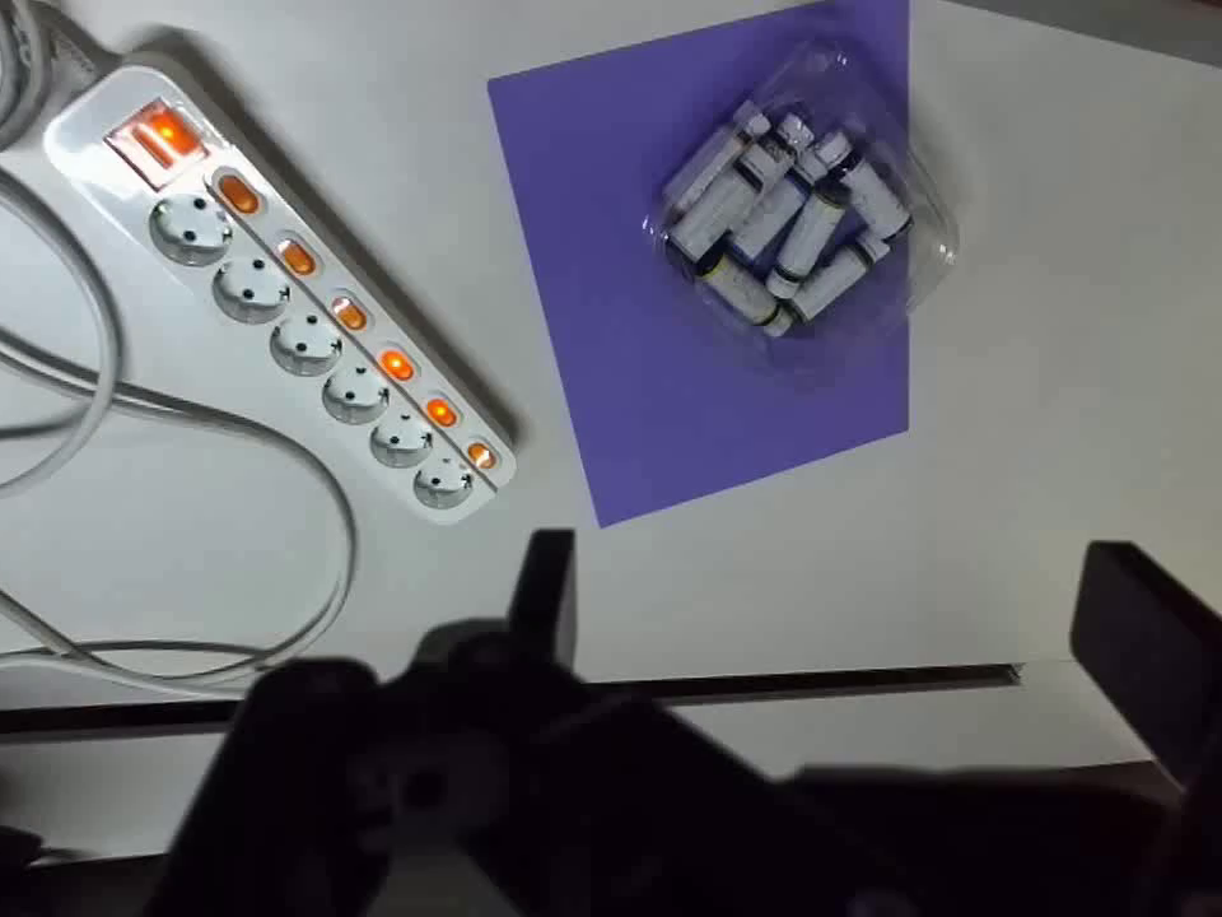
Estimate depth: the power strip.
about 46.5 cm
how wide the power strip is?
about 8.1 cm
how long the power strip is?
about 31.5 cm
